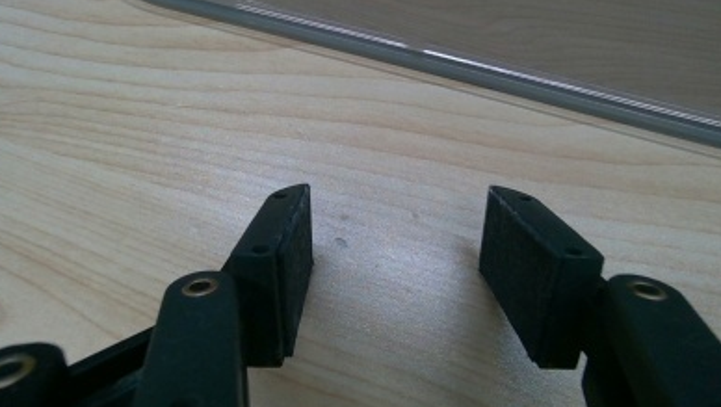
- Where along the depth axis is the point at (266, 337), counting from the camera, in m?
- 0.070 m.
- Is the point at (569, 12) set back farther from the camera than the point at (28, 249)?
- Yes.
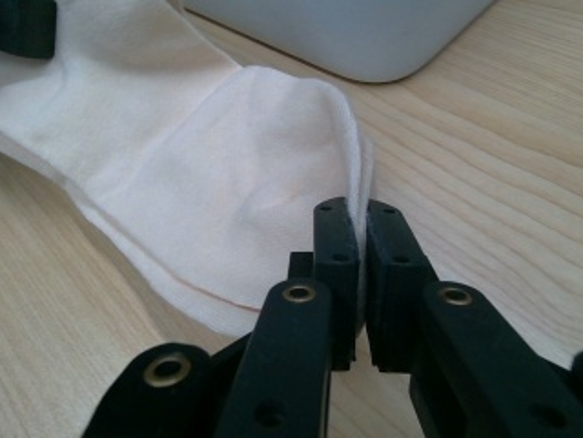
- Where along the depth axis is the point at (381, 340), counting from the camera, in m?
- 0.075 m.
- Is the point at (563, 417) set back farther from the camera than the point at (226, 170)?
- No.
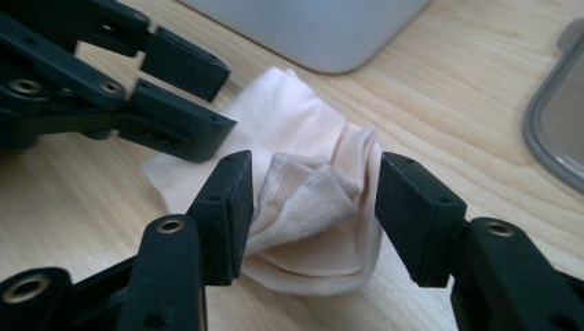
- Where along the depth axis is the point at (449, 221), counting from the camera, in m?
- 0.071 m.
